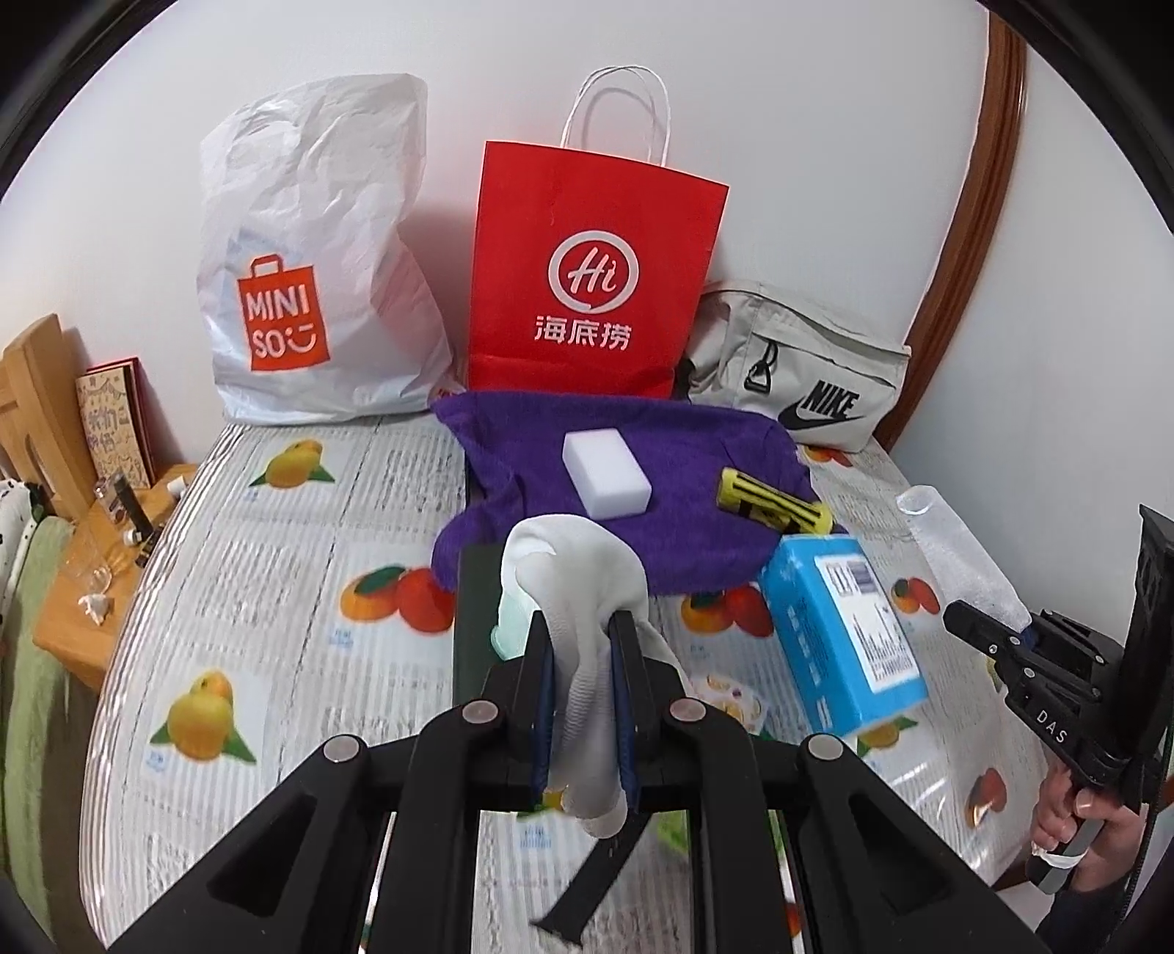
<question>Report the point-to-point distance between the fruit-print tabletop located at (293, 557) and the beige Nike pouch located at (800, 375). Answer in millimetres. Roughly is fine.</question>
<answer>543 mm</answer>
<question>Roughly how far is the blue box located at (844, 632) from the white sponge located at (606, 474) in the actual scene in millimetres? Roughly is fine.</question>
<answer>219 mm</answer>
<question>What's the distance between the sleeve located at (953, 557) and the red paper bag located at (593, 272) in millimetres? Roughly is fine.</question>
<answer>372 mm</answer>
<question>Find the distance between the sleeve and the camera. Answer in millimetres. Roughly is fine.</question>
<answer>184 mm</answer>
